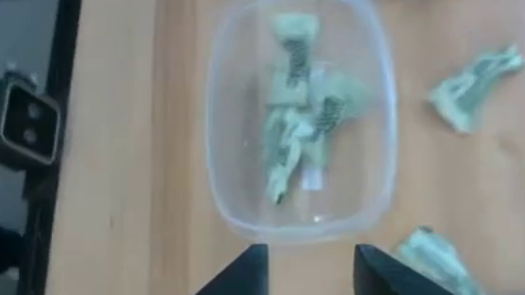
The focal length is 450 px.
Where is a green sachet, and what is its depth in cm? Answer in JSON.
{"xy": [461, 93], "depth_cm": 25.8}
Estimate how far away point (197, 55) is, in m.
0.311
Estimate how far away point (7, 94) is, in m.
0.264
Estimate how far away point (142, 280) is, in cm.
26.8
